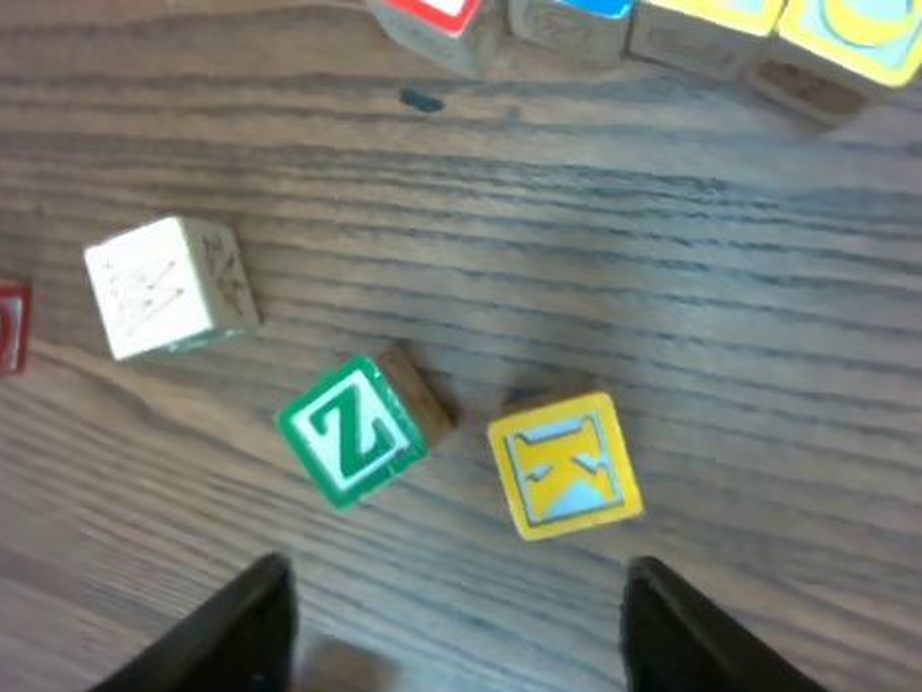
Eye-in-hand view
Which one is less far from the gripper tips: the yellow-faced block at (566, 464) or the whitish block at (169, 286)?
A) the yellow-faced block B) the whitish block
A) the yellow-faced block
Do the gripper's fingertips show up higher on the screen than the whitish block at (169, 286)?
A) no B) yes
A) no
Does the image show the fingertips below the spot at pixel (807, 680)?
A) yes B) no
B) no
